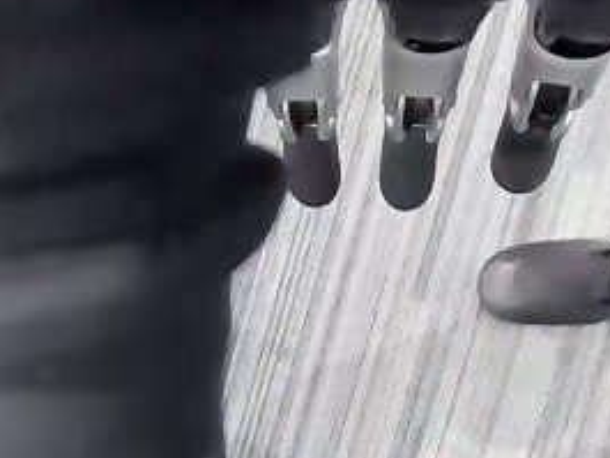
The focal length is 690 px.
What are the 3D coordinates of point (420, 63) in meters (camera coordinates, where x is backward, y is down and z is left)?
(-0.135, -0.032, -0.022)

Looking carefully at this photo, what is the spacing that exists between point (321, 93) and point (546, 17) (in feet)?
0.162

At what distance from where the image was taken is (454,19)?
0.386ft

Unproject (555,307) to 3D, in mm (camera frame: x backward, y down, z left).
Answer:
(-513, 60, -191)

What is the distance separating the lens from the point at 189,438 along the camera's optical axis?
6.4cm

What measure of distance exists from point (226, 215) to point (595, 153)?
52.4 centimetres

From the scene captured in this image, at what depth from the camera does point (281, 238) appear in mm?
599

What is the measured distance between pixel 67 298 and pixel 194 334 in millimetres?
11

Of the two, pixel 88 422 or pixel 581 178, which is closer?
pixel 88 422

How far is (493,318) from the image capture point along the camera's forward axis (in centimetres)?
53.5

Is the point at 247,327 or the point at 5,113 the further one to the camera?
the point at 247,327

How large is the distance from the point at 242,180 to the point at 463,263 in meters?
0.508

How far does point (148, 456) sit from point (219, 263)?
0.058 feet

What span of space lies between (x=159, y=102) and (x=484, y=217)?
1.707ft

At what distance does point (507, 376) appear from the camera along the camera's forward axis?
0.526 m

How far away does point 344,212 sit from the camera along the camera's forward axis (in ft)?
1.917

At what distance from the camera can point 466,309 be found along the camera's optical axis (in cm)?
54.3

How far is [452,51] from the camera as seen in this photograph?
135 mm

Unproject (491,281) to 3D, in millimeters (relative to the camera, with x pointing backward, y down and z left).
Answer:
(-535, 42, -146)

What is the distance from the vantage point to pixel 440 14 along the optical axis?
0.373ft
